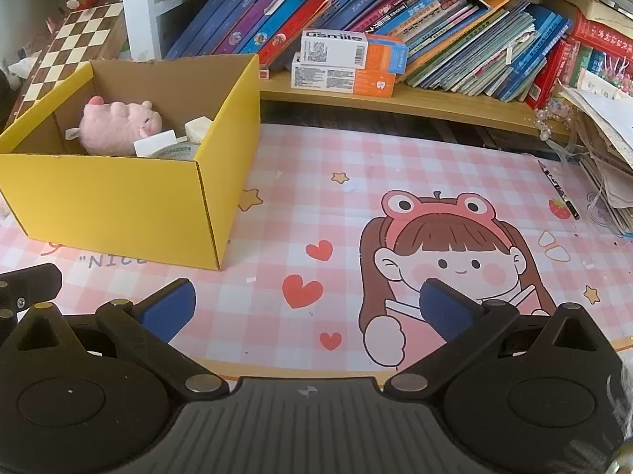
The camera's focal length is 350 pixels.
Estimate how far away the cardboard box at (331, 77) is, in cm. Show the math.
Actual size ~ 14.5 cm
Opposite edges: (291, 69), (392, 91)
Apparent size = sqrt((392 - 291)**2 + (91 - 69)**2) = 103 px
Distance = focal length * actual size / apparent size = 350 * 14.5 / 103 = 49.3 cm
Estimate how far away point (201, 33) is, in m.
0.486
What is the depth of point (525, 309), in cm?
27.3
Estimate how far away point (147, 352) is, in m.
0.064
